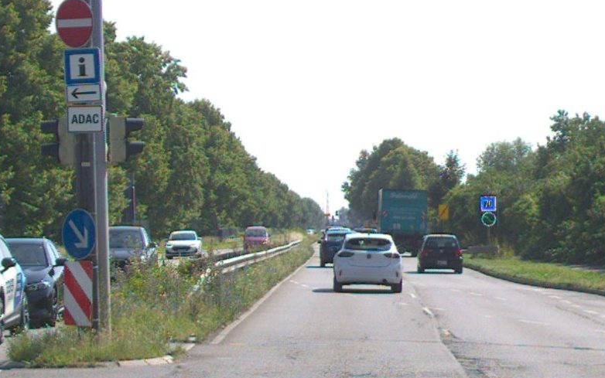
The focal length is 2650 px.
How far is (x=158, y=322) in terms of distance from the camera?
3632 centimetres

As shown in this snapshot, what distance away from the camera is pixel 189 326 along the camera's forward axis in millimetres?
36163

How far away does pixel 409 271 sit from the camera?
64.2m

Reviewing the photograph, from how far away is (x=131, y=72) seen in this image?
31135mm

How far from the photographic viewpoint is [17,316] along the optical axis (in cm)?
3712

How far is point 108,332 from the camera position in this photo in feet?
101

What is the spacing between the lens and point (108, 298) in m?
31.1
